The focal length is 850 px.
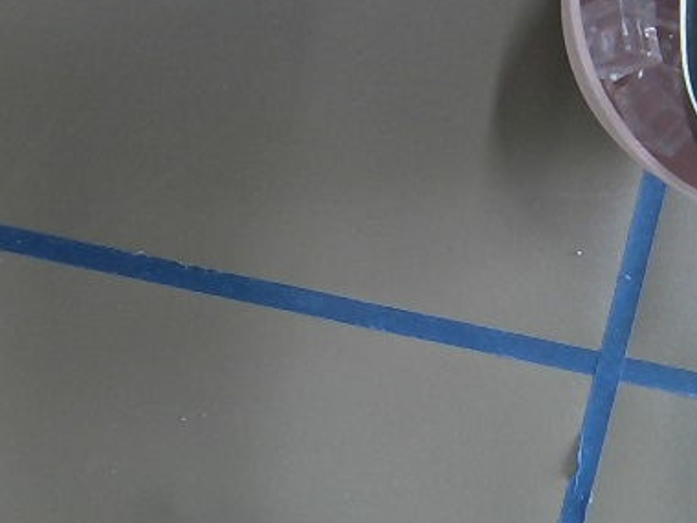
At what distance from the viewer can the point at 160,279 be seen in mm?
326

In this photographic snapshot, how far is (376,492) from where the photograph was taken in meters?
0.336

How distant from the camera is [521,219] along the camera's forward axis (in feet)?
1.073

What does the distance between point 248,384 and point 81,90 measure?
12.8 cm

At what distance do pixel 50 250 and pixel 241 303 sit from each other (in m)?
0.075

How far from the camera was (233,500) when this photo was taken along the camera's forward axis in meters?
0.335

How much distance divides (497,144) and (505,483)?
5.25 inches

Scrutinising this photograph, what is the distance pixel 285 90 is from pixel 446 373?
0.126 metres

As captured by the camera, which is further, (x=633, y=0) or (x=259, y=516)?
(x=259, y=516)

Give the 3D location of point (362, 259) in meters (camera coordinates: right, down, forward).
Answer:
(0.005, -0.001, 0.327)

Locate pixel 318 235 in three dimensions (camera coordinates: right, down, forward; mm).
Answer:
(-12, -10, 326)

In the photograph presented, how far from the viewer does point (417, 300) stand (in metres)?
0.329

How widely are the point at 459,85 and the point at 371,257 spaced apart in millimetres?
74

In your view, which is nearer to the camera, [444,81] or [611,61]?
[611,61]

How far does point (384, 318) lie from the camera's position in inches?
12.98

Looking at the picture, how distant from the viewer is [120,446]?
0.332 metres

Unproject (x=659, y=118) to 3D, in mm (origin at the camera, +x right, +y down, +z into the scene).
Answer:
(104, -48, 279)

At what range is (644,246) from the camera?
0.329 metres

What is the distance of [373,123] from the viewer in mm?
322

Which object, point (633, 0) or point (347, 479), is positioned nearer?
point (633, 0)

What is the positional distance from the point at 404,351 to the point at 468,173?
2.89 inches
